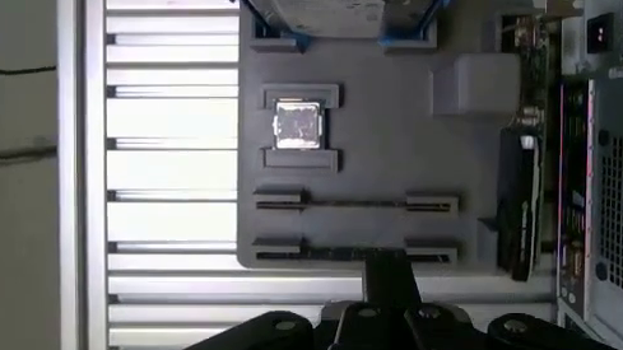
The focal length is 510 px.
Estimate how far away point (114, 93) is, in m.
0.376
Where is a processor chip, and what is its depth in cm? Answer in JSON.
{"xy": [297, 124], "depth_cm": 35.5}
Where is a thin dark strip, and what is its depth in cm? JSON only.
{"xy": [352, 252], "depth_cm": 36.5}
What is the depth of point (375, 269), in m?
0.151
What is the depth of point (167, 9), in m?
0.374
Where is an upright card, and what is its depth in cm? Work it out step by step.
Position in the image: (524, 192)
Opposite edges: (515, 279), (521, 125)
Span in the image = √((521 − 515)² + (279 − 125)²) = 154 px
Physical span ≈ 9.3 cm
Distance from the camera = focal length × physical span ÷ span in the image = 510 × 9.3 ÷ 154 = 30.8 cm
